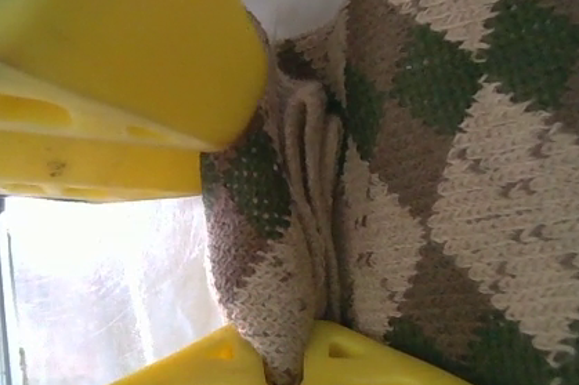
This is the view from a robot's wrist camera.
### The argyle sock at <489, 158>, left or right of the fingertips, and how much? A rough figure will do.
3 cm to the right

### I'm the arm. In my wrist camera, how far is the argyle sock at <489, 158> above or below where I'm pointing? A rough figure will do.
4 cm up

